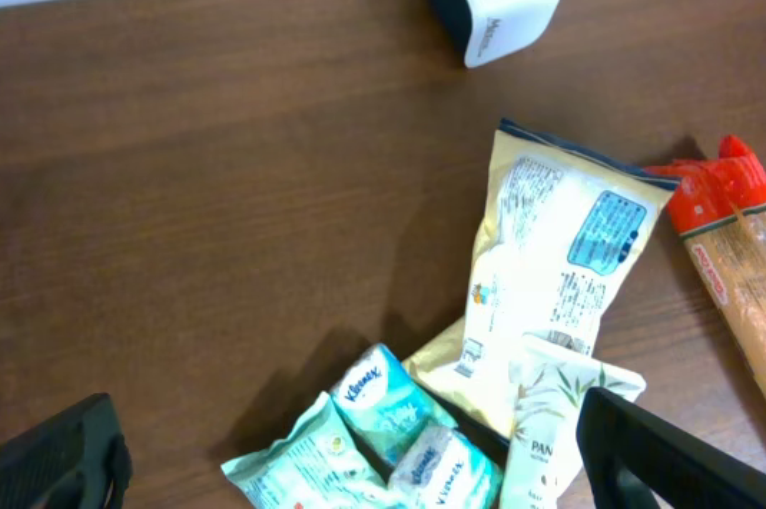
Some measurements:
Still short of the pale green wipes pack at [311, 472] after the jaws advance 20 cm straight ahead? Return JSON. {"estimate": false}
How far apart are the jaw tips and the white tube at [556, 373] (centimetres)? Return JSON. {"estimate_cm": 25}
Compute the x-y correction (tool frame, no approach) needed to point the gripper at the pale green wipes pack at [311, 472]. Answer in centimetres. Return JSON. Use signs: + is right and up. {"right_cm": -3, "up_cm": -18}
